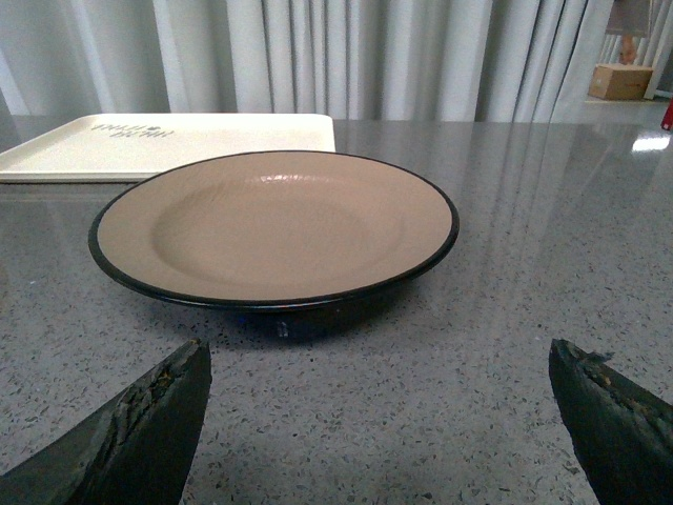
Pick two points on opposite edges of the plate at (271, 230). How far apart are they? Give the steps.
Real size ≈ 20.5 cm
Edges: (90, 230), (457, 230)
Size in pixels = 457 - 90 = 367 px
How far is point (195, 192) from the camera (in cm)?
30.9
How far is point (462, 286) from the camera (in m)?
0.274
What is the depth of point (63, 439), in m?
0.067
